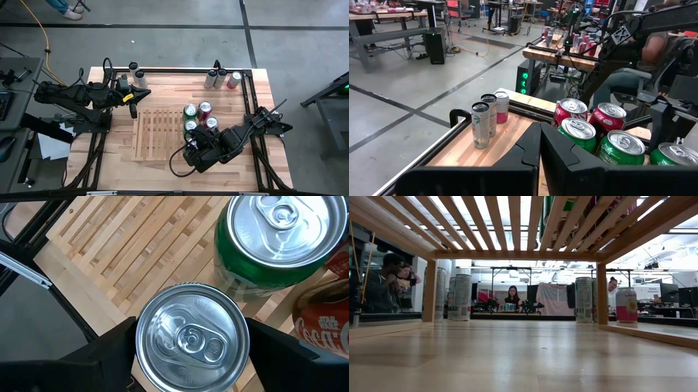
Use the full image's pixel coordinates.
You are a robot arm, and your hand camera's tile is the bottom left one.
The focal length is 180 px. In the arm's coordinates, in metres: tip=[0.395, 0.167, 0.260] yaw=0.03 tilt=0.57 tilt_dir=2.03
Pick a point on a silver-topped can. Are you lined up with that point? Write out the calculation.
Silver-topped can: at (191, 334)
Going straight down, the gripper lands at: (194, 323)
Offset right in the picture ≈ 0.002 m
Offset up in the picture ≈ -0.004 m
Picture right, in the arm's axes = (cos(yaw), sin(yaw)) = (cos(0.03), sin(0.03)) = (1.000, 0.030)
Picture up, in the arm's axes = (-sin(yaw), cos(yaw)) = (-0.030, 1.000)
Move = offset right × picture right + offset up × picture up = 0.002 × (1.000, 0.030) + (-0.004) × (-0.030, 1.000) = (0.002, -0.004) m
New position = tip + move = (0.395, 0.167) + (0.002, -0.004) = (0.397, 0.163) m
Length of the move = √(0.002² + (-0.004)²) = 0.004 m
Lined up (within 0.02 m)? 0.004 < 0.02, so yes
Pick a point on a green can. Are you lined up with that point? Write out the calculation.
Green can: at (272, 245)
Going straight down, the gripper lands at: (194, 323)
Offset right in the picture ≈ 0.042 m
Offset up in the picture ≈ 0.039 m
Picture right, in the arm's axes = (cos(yaw), sin(yaw)) = (cos(0.03), sin(0.03)) = (1.000, 0.030)
Picture up, in the arm's axes = (-sin(yaw), cos(yaw)) = (-0.030, 1.000)
Move = offset right × picture right + offset up × picture up = 0.042 × (1.000, 0.030) + 0.039 × (-0.030, 1.000) = (0.041, 0.040) m
New position = tip + move = (0.395, 0.167) + (0.041, 0.040) = (0.436, 0.207) m
Length of the move = √(0.041² + 0.040²) = 0.057 m
Lined up (within 0.02 m)? 0.057 ≥ 0.02, so no
